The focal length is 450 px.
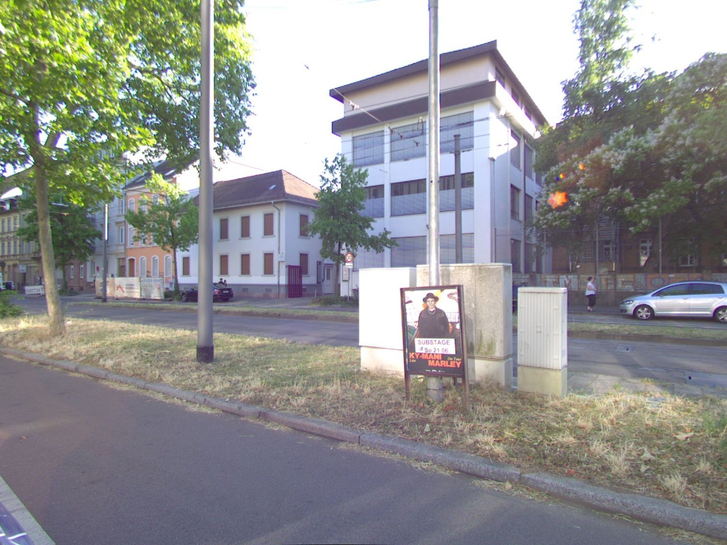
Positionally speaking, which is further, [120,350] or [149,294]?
[149,294]

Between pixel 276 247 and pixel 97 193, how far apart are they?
26902 mm

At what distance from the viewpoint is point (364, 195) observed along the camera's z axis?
27.6m

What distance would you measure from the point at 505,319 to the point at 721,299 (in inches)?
679

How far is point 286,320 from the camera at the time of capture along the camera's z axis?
18.1 meters

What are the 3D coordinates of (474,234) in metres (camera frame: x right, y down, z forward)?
(6.77, -2.28, 28.22)

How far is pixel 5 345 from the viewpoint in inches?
367

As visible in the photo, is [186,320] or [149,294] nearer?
[186,320]

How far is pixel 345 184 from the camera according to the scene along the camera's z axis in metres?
27.7

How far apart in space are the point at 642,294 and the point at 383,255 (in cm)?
1600

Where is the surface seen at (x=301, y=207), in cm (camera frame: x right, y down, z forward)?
(-532, -537, 3852)

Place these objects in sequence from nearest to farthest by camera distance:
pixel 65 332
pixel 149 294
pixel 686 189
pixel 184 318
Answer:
1. pixel 65 332
2. pixel 184 318
3. pixel 686 189
4. pixel 149 294

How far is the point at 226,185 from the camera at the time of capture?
47465mm

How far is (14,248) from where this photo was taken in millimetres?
67033

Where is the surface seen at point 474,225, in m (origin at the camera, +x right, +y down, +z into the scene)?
(6.80, -2.80, 28.25)

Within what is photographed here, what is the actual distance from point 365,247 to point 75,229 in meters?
35.8

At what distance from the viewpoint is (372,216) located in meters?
32.4

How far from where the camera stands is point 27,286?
63.8 metres

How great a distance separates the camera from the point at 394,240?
103ft

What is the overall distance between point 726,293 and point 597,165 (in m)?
8.04

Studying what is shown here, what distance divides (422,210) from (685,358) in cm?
2187

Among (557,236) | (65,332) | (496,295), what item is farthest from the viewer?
(557,236)

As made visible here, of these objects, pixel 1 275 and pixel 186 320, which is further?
pixel 1 275
